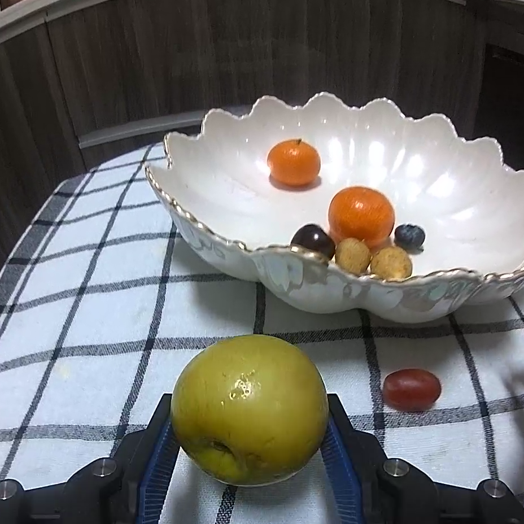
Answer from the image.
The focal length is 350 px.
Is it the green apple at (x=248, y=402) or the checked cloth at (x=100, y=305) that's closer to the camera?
The green apple
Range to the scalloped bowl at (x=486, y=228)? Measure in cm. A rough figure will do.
About 21 cm
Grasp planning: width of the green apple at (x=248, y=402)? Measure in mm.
About 44 mm
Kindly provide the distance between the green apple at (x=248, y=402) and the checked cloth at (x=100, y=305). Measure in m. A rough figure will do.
About 0.16 m
